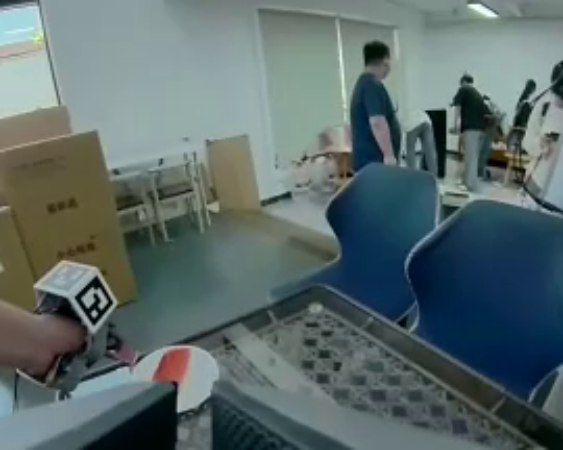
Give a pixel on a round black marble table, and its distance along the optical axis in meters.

I don't see any round black marble table in this image.

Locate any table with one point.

411,378

